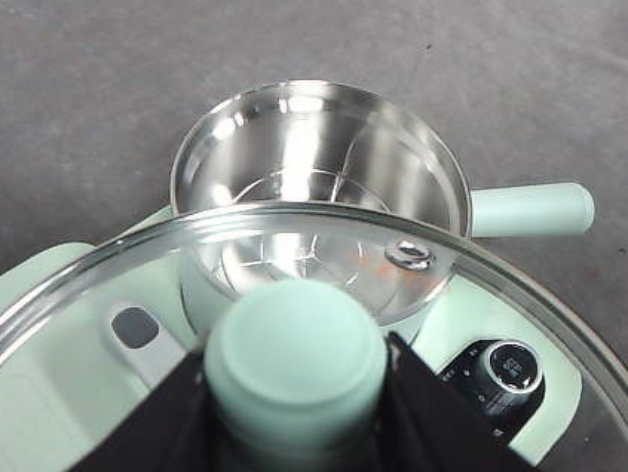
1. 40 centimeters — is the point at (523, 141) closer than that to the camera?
No.
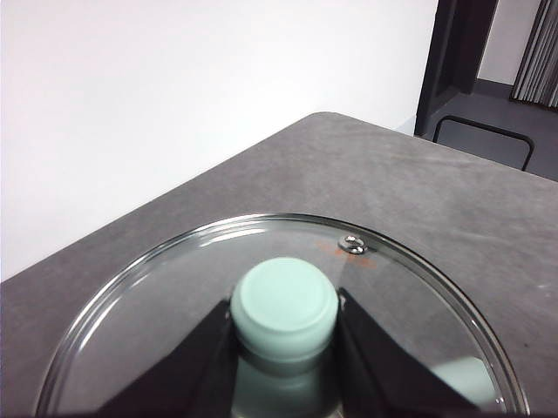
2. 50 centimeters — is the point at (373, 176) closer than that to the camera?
No.
